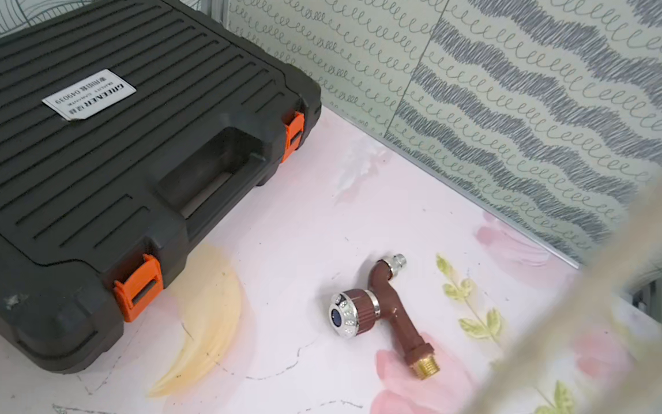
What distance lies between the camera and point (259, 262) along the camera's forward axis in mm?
376

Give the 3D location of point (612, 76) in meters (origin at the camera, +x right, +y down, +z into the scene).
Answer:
(0.294, -0.127, 0.453)

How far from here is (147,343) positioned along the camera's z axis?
298mm

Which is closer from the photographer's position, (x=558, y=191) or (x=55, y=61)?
(x=55, y=61)

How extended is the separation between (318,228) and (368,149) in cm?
15.4

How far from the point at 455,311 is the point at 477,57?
291 millimetres

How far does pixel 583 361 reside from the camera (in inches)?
16.65

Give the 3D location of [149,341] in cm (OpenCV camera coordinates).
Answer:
(-15.0, 10.4, 30.0)

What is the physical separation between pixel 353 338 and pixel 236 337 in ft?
0.354

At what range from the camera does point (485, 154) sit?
1.871 ft

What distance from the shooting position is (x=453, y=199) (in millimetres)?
519

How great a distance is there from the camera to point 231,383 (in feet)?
0.988

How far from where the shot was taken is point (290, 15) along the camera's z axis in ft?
1.965

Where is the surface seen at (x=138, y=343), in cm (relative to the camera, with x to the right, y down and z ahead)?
(-15.8, 10.4, 29.6)

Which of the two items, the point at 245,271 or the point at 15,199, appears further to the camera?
the point at 245,271

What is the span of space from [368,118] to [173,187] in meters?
0.372

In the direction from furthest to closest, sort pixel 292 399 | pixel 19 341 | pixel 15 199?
pixel 292 399 > pixel 15 199 > pixel 19 341

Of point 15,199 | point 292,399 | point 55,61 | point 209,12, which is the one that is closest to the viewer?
point 15,199

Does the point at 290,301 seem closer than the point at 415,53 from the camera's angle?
Yes

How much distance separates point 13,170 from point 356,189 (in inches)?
13.30

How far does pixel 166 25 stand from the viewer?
1.422 ft

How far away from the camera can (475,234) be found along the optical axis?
491mm

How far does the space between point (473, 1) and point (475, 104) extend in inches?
4.58
